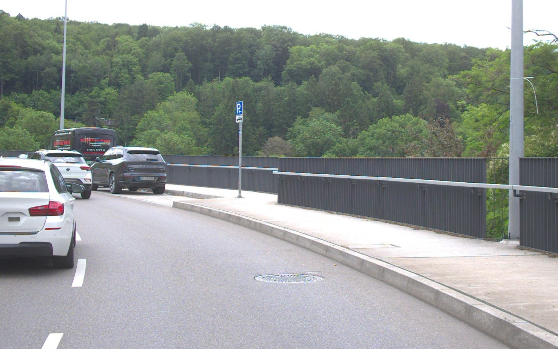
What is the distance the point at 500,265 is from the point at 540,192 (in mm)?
1897

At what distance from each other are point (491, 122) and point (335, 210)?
5911mm

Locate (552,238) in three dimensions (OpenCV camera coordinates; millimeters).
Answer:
(3756, 913, 13566)

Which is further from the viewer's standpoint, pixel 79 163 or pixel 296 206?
pixel 79 163

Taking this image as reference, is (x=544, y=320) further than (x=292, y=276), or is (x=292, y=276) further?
(x=292, y=276)

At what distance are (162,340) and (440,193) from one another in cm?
1047

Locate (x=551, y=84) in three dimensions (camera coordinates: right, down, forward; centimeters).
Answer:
(662, -208, 2402)

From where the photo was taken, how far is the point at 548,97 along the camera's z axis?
24.1 meters

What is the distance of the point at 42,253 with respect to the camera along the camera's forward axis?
1161 centimetres

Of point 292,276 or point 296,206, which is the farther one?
point 296,206

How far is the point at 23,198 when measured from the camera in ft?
37.9

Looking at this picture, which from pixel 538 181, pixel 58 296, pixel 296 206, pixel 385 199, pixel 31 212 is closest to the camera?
pixel 58 296

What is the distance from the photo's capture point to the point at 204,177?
4250 centimetres

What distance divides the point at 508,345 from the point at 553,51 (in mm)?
19364

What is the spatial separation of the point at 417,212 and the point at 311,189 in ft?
23.7

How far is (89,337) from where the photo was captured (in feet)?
27.8

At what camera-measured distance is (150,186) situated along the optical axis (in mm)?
36979

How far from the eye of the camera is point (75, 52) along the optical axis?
186ft

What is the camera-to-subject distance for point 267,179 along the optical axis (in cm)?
3672

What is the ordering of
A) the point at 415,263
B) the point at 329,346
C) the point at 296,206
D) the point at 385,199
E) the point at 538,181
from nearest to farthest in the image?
1. the point at 329,346
2. the point at 415,263
3. the point at 538,181
4. the point at 385,199
5. the point at 296,206

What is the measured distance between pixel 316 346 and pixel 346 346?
0.24 metres

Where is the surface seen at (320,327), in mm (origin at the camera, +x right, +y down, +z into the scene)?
(393, 1393, 8941)

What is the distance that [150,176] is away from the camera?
35.8 metres
